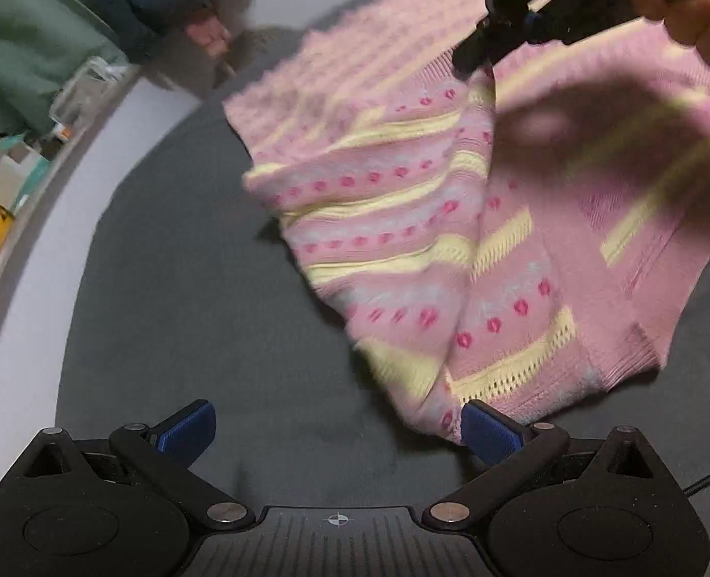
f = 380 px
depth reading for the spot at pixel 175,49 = 113.6 cm.
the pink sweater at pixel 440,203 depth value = 17.9 cm.
